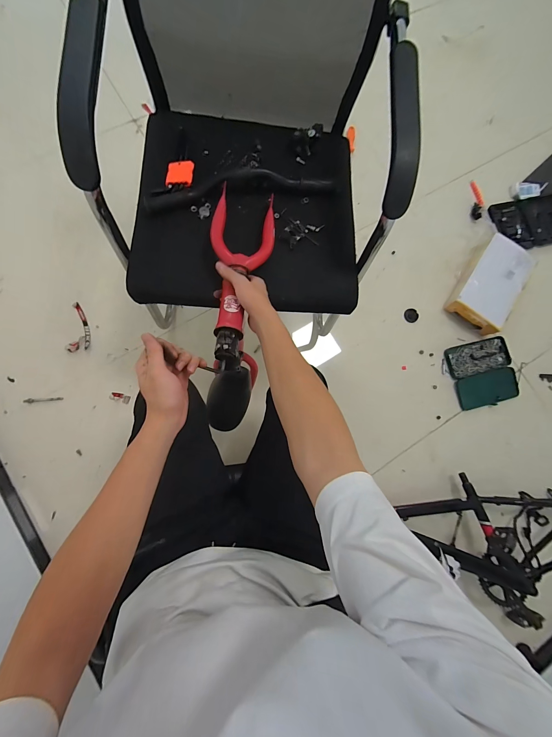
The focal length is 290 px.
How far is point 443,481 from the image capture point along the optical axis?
104.4 centimetres

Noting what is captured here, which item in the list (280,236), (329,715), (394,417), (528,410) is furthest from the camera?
(528,410)

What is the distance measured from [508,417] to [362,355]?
86.2cm

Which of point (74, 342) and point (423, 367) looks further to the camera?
point (423, 367)

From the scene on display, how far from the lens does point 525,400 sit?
1.35 m

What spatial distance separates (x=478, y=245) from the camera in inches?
45.75

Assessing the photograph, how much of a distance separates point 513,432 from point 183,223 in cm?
162.4

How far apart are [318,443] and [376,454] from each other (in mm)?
846

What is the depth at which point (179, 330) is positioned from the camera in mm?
1054

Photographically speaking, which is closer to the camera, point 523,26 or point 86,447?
point 86,447

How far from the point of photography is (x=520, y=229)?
118.9 cm

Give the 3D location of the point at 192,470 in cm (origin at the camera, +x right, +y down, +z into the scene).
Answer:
(-15.5, 18.9, 54.5)

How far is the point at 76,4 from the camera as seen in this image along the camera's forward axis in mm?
415

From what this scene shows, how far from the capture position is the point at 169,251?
604 millimetres

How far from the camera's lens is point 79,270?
998 mm

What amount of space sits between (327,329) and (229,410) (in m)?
0.40

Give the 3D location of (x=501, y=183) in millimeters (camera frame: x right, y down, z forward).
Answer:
(985, -805, 1278)

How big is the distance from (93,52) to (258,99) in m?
1.04

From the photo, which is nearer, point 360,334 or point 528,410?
point 360,334

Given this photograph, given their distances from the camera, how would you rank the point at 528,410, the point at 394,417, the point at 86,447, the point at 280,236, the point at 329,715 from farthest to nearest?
1. the point at 528,410
2. the point at 394,417
3. the point at 86,447
4. the point at 280,236
5. the point at 329,715

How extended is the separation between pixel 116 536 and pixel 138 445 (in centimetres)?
9.4

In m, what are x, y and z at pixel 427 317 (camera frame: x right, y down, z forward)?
(0.583, -0.194, 1.127)

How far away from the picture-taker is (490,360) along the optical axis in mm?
1120
